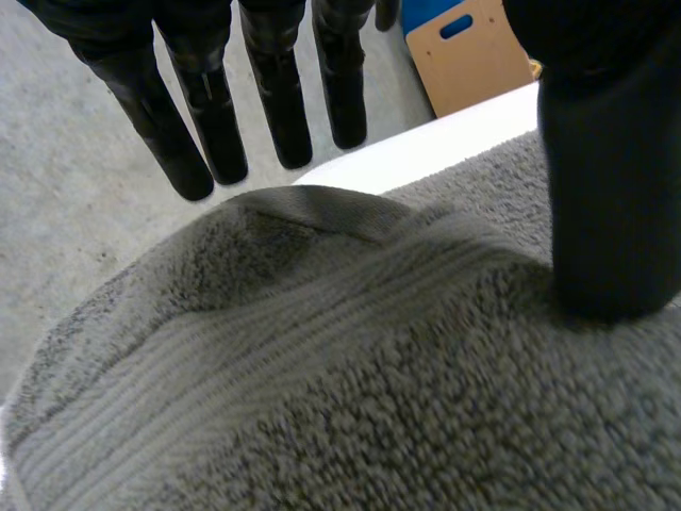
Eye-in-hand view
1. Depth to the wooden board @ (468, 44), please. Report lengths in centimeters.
106.5 centimeters from the camera.
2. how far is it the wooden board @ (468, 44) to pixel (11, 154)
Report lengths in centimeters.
roughly 101.3 centimeters
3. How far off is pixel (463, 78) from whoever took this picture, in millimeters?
That's 1110 millimeters.
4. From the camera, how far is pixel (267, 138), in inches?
31.0 inches, roughly.
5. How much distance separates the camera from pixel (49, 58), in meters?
Approximately 0.539 meters.
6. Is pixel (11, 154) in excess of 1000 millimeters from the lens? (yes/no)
No.
